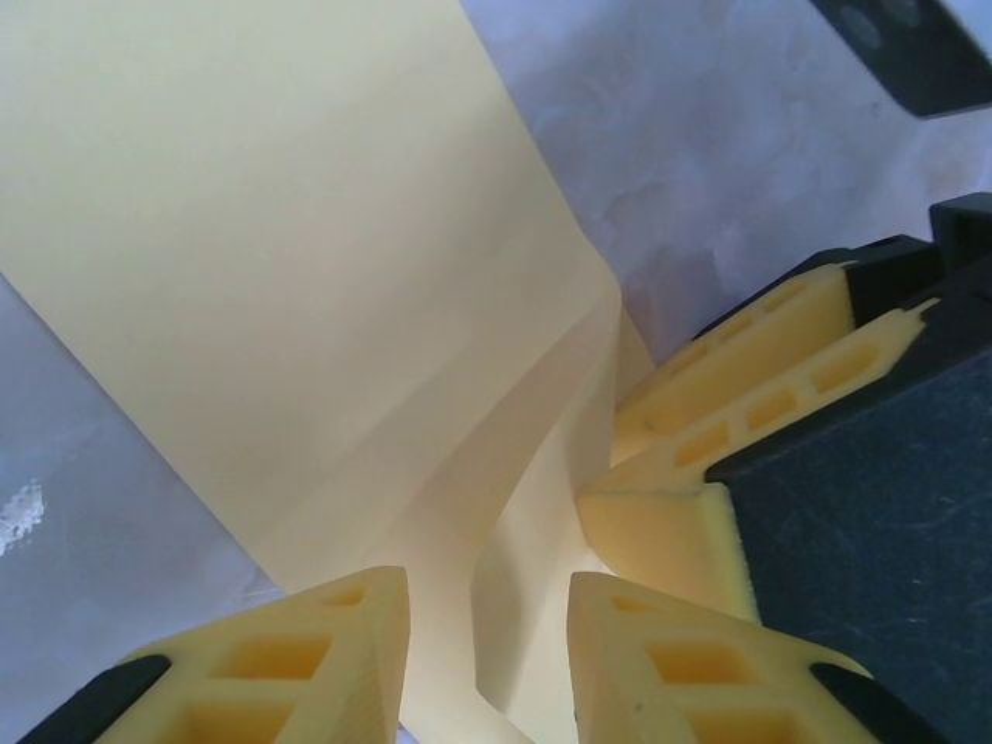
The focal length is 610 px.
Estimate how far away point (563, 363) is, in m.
0.139
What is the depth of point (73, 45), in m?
0.096
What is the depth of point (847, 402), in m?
0.078
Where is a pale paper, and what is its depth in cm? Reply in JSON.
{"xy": [287, 220], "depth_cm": 11.2}
